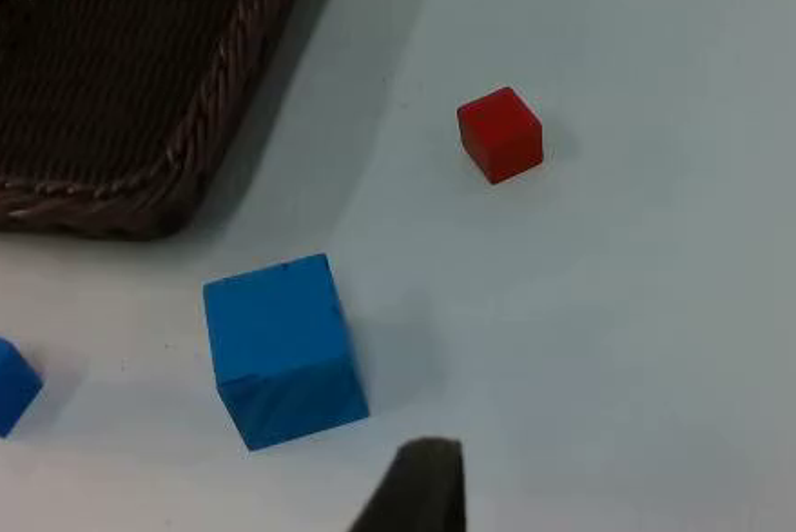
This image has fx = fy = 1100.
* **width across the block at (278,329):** 0.05 m
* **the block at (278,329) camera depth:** 0.41 m
